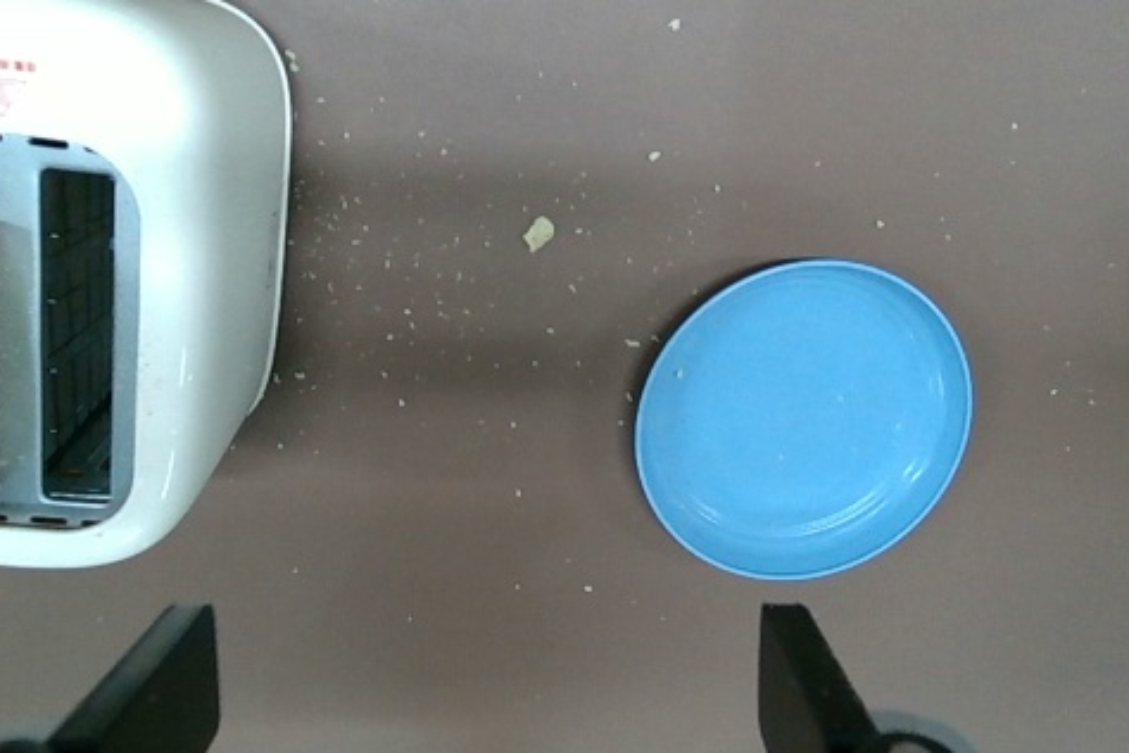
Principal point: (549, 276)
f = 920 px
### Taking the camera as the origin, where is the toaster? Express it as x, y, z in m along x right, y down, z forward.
(-0.131, -0.045, 0.320)

